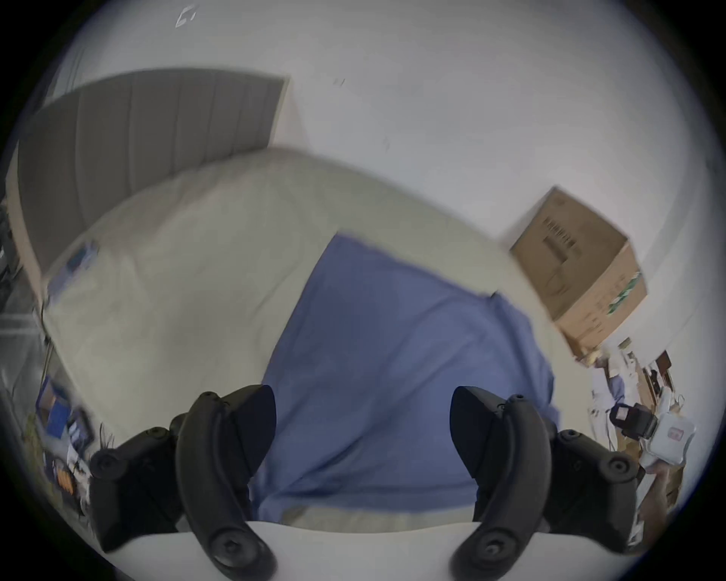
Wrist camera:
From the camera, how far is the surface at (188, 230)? Approximately 11.6 in.
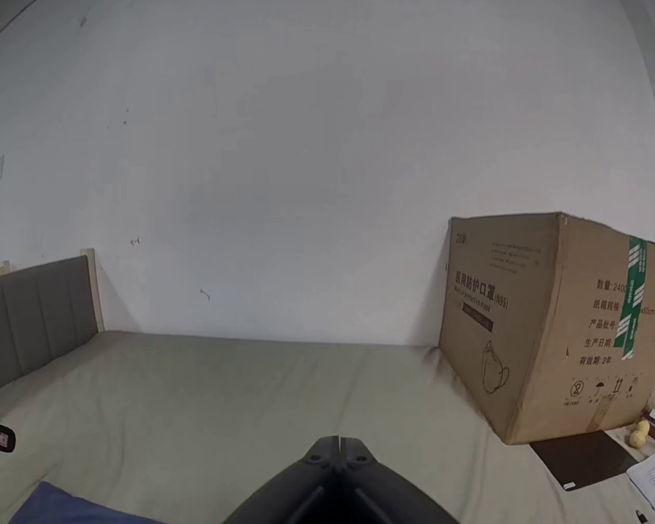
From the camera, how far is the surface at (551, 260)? Approximately 17.6 in.
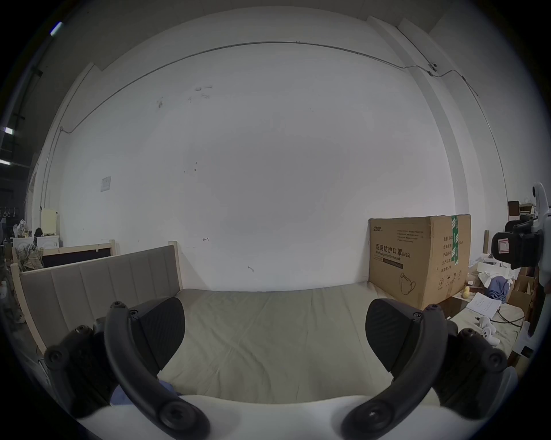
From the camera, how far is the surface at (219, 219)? Approximately 45.4 in.
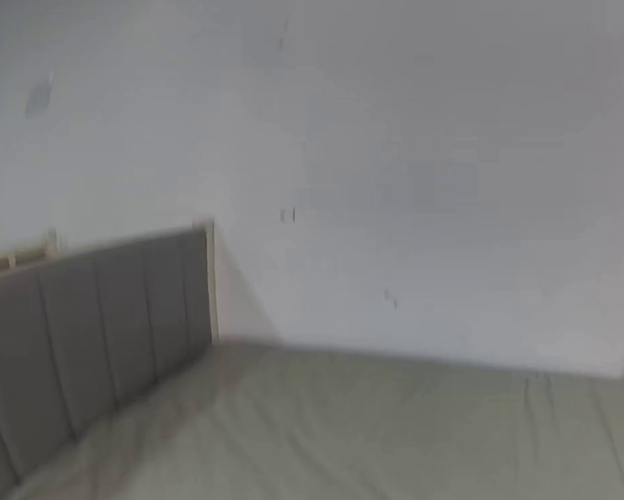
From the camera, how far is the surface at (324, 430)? Approximately 27.5 in.
